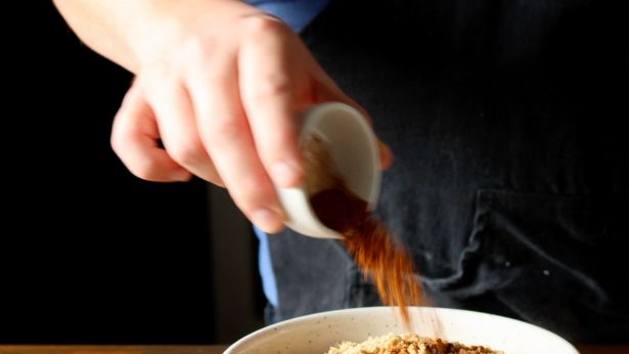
How far does the camera sit from the small white cup near (345, 159) (millimetres)? No need to be exact. Digits only.
717
How long is the small white cup near (345, 159) from one end to the other (millimetres)? No need to be exact. Digits only.
68
